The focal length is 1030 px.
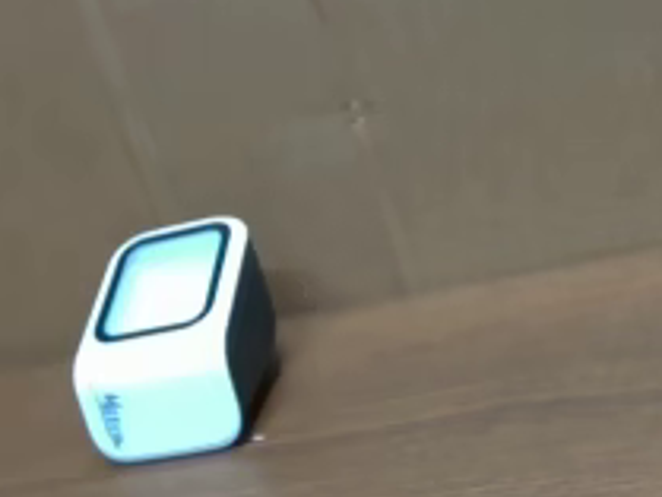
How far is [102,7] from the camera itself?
635 millimetres

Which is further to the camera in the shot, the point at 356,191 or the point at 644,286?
the point at 356,191

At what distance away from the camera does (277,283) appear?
67.9 centimetres

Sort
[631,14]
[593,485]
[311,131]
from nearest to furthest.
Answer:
1. [593,485]
2. [631,14]
3. [311,131]

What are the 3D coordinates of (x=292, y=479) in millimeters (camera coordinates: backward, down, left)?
(-492, 112, 18)

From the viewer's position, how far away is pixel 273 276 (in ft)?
2.22

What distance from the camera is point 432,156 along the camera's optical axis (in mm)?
618

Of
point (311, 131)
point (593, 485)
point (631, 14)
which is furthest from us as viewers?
point (311, 131)

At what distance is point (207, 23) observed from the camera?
622mm

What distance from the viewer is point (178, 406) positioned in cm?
53.0

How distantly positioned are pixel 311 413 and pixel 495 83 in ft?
0.70

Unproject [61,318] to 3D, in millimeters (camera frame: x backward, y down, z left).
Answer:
(-733, 50, 189)

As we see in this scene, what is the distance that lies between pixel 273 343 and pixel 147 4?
0.21 metres

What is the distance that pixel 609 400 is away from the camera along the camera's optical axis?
1.543 ft

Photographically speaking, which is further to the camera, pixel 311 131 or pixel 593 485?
pixel 311 131

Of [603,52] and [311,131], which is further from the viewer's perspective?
[311,131]

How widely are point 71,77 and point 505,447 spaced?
1.209ft

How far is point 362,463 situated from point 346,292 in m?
0.20

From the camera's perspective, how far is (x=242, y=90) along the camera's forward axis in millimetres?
632

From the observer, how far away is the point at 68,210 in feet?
2.29

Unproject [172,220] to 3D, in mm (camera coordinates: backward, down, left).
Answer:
(-679, -17, 102)

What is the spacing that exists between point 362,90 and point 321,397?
18.3cm

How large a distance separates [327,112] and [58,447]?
254 mm
